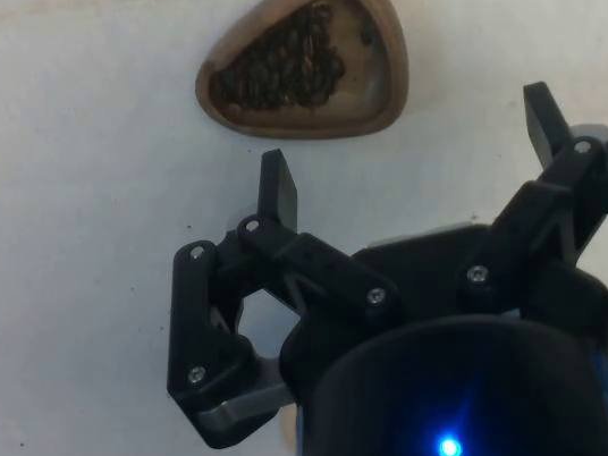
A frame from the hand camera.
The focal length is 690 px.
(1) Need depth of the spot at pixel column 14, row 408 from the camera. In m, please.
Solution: It's 0.455 m away.
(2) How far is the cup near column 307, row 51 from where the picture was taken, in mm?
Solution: Approximately 314 mm.
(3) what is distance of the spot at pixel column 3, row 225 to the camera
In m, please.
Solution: About 0.379 m.
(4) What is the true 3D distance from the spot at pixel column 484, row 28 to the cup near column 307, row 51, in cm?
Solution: They're about 8.0 cm apart.
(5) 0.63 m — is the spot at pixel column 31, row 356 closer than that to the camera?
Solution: yes
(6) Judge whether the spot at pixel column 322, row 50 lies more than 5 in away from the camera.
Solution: yes
